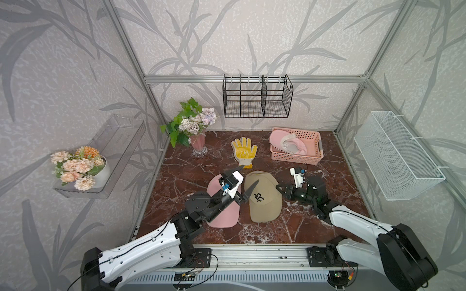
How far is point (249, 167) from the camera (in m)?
1.04
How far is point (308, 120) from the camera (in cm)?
122.3
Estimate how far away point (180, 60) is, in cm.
90.4
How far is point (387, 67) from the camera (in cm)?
85.1
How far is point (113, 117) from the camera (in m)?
0.77
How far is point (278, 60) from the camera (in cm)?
91.6
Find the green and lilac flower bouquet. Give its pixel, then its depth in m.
(190, 124), 0.843 m
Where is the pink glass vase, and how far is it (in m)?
(198, 141), 0.989 m
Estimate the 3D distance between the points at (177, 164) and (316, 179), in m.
0.77
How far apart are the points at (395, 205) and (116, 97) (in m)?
1.34
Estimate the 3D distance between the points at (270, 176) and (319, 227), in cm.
32.8
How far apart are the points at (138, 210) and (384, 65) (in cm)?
143.8
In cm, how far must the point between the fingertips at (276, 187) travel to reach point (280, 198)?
5.6
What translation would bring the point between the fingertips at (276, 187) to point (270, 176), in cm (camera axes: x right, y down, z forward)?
-2.6, -4.6, 2.5
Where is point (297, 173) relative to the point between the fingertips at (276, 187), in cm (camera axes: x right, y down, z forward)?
8.2, -7.2, -6.0
